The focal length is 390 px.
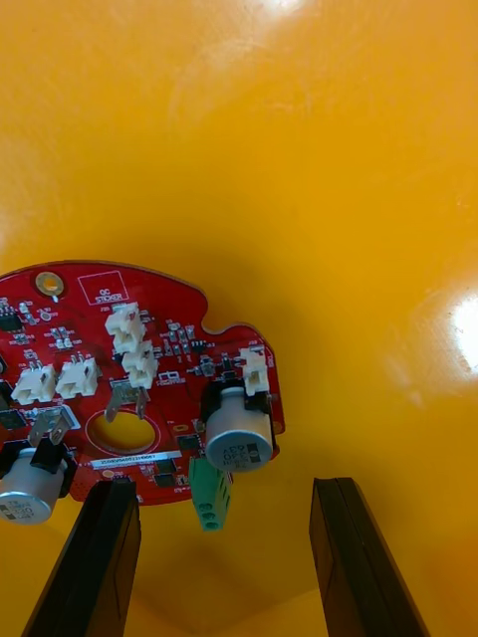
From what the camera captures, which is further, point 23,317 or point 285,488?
point 285,488

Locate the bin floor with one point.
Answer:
[464,333]

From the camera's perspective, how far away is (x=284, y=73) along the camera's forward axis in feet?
0.267

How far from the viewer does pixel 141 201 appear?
0.304 feet

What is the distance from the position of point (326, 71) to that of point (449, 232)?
47 mm

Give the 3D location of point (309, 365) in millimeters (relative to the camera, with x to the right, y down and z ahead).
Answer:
(22, 16, 110)

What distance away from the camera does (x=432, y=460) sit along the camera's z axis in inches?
4.87

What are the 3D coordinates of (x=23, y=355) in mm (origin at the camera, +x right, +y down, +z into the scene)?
(-50, 11, 95)

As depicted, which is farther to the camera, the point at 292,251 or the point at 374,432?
the point at 374,432

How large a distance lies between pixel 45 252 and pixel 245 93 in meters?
0.061

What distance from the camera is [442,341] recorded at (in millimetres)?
106

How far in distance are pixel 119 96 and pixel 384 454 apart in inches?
4.87

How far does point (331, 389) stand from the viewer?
11.3 cm

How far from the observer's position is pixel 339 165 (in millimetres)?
89

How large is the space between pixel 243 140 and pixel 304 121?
14 mm

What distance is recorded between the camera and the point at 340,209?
0.303 feet

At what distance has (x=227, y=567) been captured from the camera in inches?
5.83
